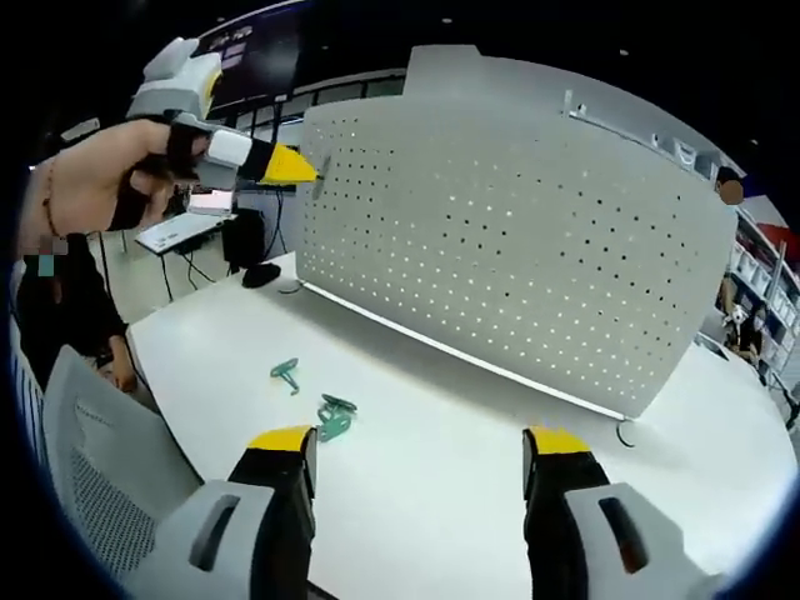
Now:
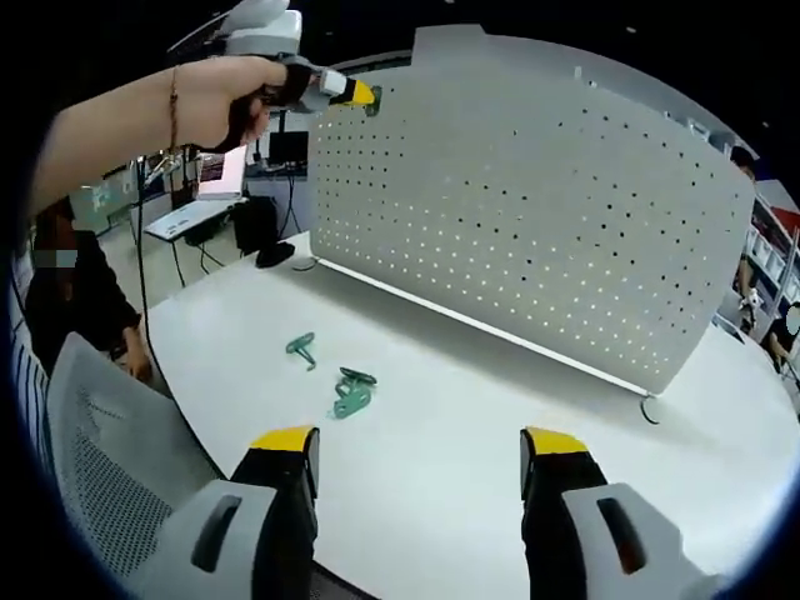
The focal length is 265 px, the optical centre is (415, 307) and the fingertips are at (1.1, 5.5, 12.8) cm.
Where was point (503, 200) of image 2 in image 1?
[482, 235]
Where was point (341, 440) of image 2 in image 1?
[325, 463]
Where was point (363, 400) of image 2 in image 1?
[344, 425]
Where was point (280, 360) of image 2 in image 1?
[264, 383]
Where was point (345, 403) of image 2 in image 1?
[327, 427]
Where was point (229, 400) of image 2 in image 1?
[215, 420]
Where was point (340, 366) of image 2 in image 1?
[322, 393]
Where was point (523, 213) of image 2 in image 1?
[500, 247]
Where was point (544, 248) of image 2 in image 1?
[521, 282]
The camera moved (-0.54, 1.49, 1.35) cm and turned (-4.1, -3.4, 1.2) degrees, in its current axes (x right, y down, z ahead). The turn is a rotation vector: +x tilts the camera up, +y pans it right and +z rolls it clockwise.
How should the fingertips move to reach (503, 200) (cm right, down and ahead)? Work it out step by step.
Same point in image 1: (482, 235)
Lens distortion: too large to triangulate
Depth ≈ 29.5 cm
Right of the camera ≈ 10.8 cm
Down from the camera ≈ -13.1 cm
Offset = (right, down, depth) − fingertips = (10.8, -13.1, 29.5) − (1.1, 5.5, 12.8) = (9.7, -18.6, 16.7) cm
Between the fingers? no
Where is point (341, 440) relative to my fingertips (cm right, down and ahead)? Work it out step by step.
Same point in image 1: (325, 463)
Lens distortion: too large to triangulate
Depth ≈ 22.8 cm
Right of the camera ≈ -7.2 cm
Down from the camera ≈ 13.0 cm
Offset = (right, down, depth) − fingertips = (-7.2, 13.0, 22.8) − (1.1, 5.5, 12.8) = (-8.3, 7.5, 10.0) cm
Between the fingers? no
